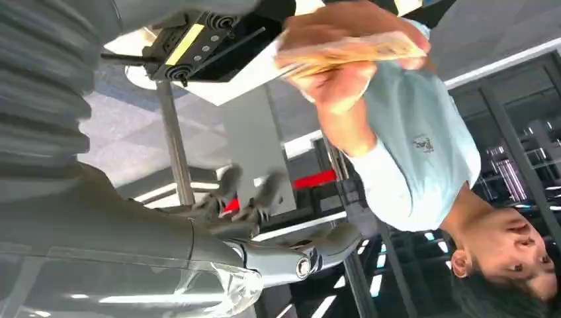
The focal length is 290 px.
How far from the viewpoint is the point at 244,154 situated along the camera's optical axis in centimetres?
115.2

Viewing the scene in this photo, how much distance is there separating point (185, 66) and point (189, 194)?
1144mm

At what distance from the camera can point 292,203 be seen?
40.90 inches

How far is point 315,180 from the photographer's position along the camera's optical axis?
4.536 ft

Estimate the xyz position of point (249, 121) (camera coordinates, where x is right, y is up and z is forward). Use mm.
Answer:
(-131, 165, 1200)

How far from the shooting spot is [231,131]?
3.948 feet

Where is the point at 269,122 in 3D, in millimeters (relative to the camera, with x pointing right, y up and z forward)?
(-47, 157, 1179)

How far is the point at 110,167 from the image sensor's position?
2819mm

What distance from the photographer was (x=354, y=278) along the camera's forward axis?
10.884 feet

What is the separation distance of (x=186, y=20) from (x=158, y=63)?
7.2 cm

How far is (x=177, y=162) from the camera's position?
1.447 meters

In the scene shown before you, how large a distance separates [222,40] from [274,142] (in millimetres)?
790

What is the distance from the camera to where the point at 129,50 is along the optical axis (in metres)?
0.404
